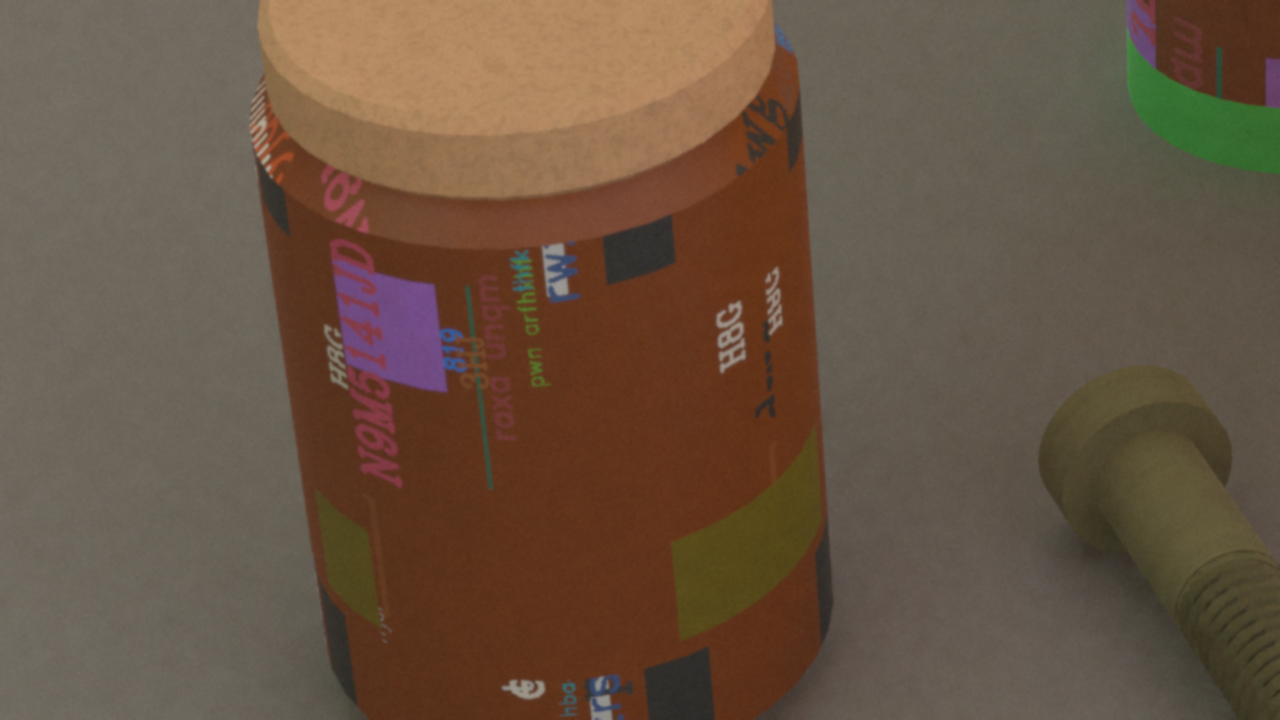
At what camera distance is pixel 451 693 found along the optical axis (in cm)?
74.9

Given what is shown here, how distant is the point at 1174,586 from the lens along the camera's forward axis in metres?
0.76

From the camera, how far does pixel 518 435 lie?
2.340 ft

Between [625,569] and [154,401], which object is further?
[154,401]

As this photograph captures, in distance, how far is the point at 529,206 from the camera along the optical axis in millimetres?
694

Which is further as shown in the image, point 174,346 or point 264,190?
point 174,346

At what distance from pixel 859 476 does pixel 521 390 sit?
128 millimetres

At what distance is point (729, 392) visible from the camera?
723 mm

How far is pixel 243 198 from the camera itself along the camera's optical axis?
2.988 ft

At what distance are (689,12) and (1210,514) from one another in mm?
131

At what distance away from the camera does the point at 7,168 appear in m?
0.93

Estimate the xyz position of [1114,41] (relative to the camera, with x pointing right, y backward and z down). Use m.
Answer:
(0.095, -0.934, -0.064)

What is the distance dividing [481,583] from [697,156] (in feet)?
0.26

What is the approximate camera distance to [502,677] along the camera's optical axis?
0.74 meters

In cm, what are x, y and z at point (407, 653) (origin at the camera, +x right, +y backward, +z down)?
(-3.8, -74.9, 4.7)

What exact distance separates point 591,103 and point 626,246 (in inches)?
0.93

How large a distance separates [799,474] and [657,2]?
8.6cm

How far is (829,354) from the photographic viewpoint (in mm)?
853

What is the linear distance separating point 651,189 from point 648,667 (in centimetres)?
8.7

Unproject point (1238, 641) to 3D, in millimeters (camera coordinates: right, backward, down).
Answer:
(96, -743, 45)

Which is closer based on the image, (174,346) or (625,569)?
(625,569)
